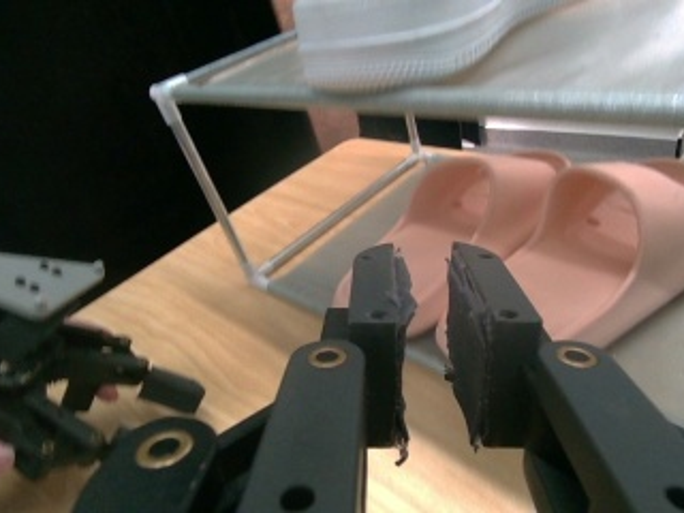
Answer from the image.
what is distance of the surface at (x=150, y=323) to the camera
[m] 0.452 meters
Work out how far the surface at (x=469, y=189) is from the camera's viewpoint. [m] 0.386 meters
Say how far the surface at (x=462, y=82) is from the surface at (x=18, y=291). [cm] 24.4 centimeters
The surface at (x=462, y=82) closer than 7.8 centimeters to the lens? nope
